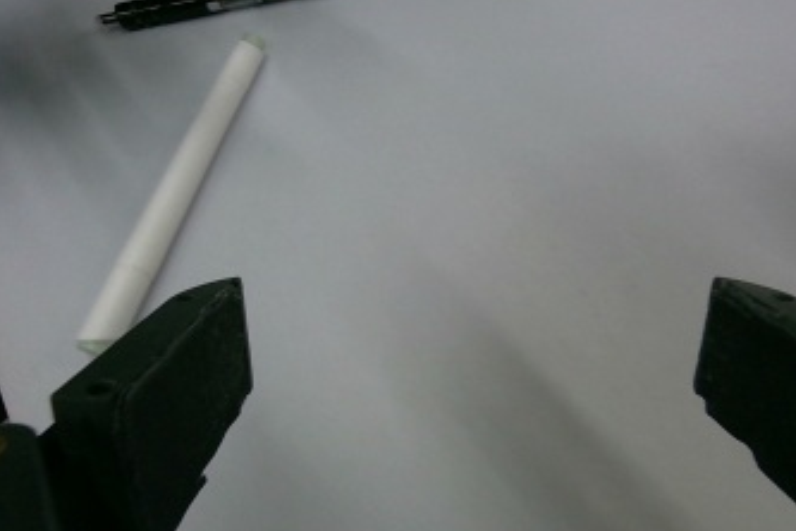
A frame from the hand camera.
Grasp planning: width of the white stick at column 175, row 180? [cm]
1.3
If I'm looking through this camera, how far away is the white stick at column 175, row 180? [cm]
19.2
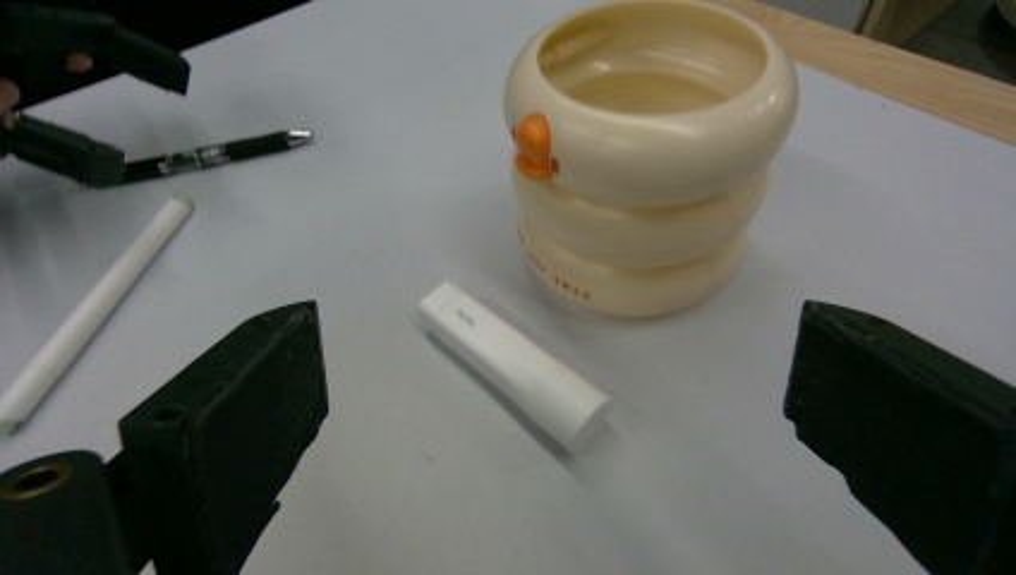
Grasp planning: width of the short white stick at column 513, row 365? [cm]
2.1
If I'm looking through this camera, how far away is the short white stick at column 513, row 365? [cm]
19.8
